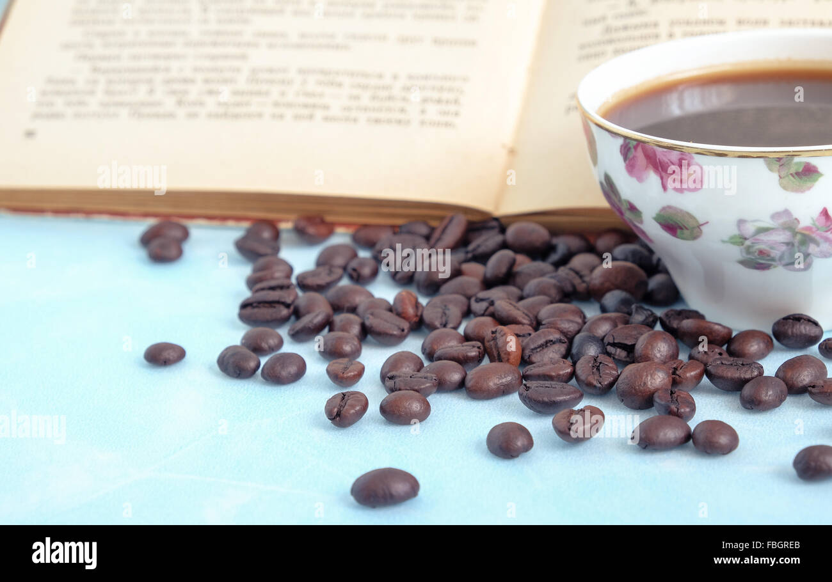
### From the camera, how far is the roasted coffee bean near x=384, y=487? (in cm) Answer in JSON.
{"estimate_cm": 23}

